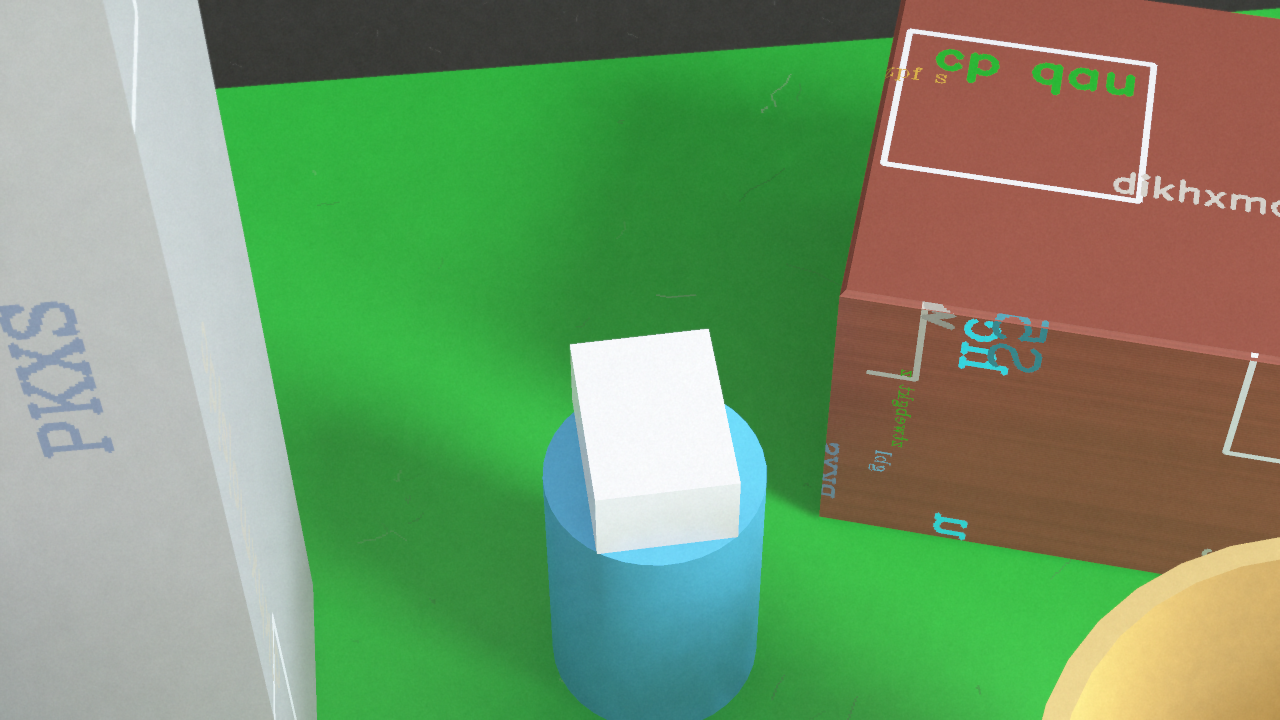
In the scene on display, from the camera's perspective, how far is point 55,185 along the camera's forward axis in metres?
0.222

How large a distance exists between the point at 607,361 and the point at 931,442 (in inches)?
2.29

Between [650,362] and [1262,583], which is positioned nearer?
[1262,583]

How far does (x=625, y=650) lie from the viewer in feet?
1.135

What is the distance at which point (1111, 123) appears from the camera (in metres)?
0.363

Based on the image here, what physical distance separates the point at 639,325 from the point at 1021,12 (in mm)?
83

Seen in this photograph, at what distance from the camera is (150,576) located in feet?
0.891

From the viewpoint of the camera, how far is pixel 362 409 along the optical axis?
40.0cm

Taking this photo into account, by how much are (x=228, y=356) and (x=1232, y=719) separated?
0.132 m

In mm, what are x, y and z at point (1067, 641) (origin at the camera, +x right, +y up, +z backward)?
(65, -43, -372)

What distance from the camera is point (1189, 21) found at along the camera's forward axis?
14.83 inches

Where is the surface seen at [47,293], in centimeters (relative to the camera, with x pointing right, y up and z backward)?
(-5.7, 0.6, -23.3)

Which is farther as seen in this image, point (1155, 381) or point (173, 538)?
point (1155, 381)

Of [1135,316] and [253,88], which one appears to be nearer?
[1135,316]

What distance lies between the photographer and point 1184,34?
37.5 centimetres

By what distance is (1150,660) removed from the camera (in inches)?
11.38

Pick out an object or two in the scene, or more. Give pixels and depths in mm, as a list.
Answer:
- block [654,441]: 325 mm

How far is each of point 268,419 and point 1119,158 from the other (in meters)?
0.130
